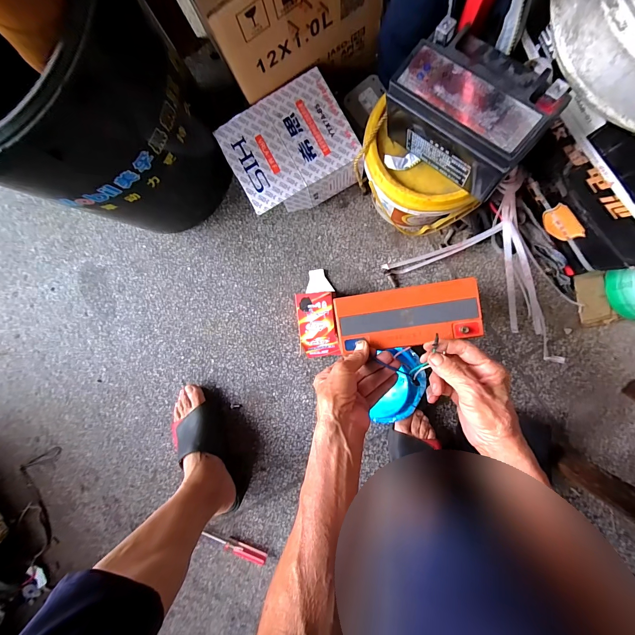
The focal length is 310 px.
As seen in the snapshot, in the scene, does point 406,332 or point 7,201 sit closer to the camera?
point 406,332

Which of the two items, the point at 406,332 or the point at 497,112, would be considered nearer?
the point at 497,112

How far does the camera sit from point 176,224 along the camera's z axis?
0.56 m

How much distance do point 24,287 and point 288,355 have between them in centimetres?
56.9

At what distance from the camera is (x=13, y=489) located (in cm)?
62.9

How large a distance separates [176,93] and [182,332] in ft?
1.27

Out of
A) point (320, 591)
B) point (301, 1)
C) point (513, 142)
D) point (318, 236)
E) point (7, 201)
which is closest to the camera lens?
point (320, 591)

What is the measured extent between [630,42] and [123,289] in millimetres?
745

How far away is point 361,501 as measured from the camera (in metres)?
0.56

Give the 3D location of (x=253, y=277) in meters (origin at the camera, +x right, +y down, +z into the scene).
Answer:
(-0.121, -0.075, 0.580)

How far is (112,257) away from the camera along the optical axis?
0.61m

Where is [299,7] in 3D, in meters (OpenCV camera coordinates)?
(-0.022, -0.382, 0.379)

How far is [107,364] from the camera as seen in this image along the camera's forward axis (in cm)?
61.3

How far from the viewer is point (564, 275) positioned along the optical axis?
50.3 centimetres

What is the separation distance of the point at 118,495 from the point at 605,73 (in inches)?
36.27

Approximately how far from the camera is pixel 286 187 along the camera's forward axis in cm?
47.3

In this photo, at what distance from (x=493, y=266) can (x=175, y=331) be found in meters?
0.60

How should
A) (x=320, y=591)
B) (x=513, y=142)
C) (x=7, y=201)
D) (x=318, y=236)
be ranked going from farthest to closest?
1. (x=7, y=201)
2. (x=318, y=236)
3. (x=513, y=142)
4. (x=320, y=591)

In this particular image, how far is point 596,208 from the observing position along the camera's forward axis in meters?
0.38

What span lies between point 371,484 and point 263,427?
222 mm

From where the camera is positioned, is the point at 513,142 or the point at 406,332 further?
the point at 406,332

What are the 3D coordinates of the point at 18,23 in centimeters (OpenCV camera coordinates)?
(-21.0, -20.7, 21.6)

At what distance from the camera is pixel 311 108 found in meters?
0.47
